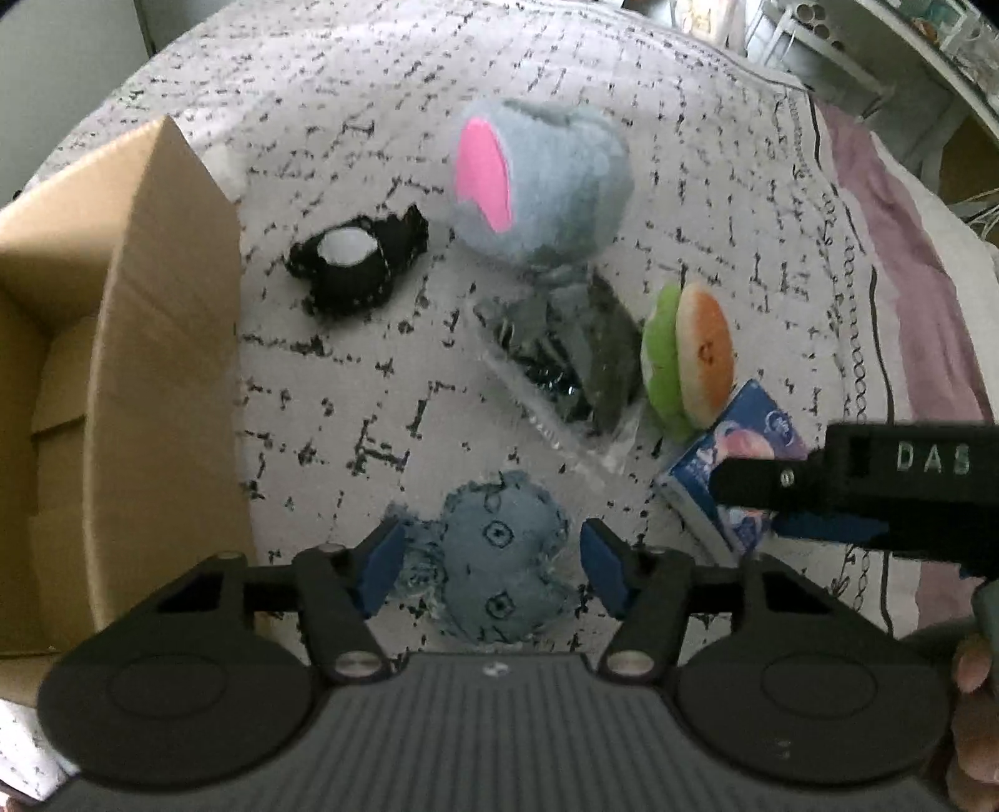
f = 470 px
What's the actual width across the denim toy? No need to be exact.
56 millimeters.
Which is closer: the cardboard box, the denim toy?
The cardboard box.
